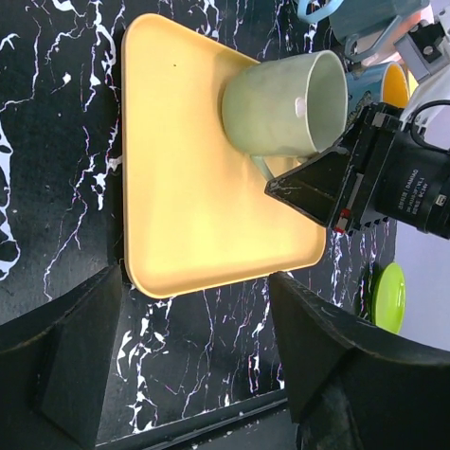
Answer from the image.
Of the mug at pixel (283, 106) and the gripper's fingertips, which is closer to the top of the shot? the mug at pixel (283, 106)
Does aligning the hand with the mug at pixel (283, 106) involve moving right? yep
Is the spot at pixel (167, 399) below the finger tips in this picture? yep
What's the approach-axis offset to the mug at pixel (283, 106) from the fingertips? approx. 19.0 centimetres
